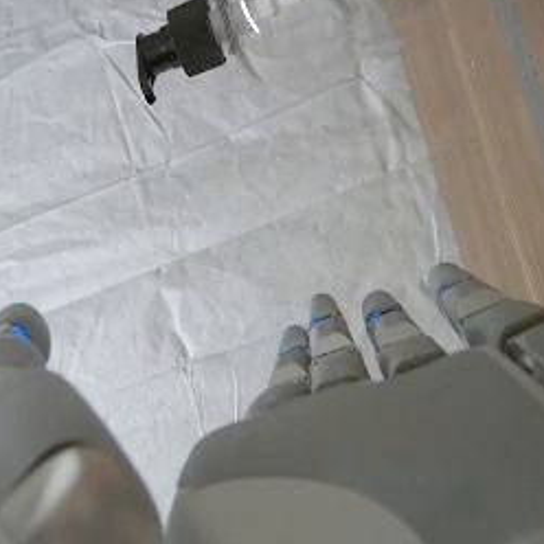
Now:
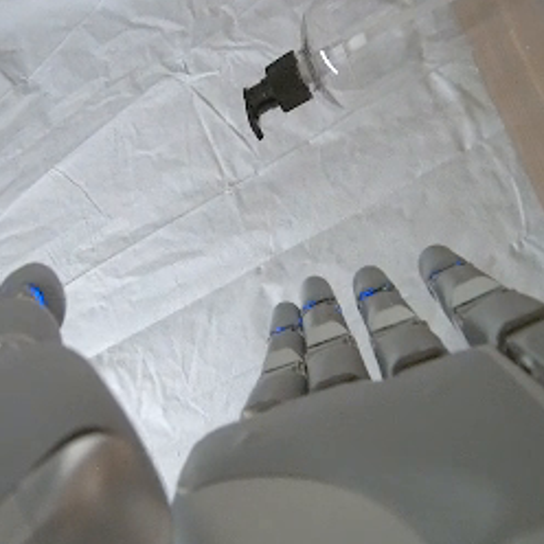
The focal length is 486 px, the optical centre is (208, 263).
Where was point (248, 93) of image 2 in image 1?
[143, 42]
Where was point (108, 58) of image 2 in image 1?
[13, 4]
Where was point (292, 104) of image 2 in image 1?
[199, 67]
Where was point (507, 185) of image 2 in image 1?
[426, 215]
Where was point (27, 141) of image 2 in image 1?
out of view
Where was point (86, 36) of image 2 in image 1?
out of view
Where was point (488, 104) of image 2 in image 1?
[415, 126]
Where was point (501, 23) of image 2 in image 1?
[444, 34]
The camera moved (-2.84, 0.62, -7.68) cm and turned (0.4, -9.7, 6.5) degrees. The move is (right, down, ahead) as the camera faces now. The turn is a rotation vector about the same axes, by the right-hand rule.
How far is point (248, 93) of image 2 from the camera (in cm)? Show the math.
Same point in image 1: (143, 42)
Lens distortion: small, but non-square pixels can throw off triangulation
Depth ≈ 31.6 cm
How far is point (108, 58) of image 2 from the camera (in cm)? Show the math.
Same point in image 1: (13, 4)
Lens distortion: small, but non-square pixels can throw off triangulation
Depth ≈ 84.5 cm
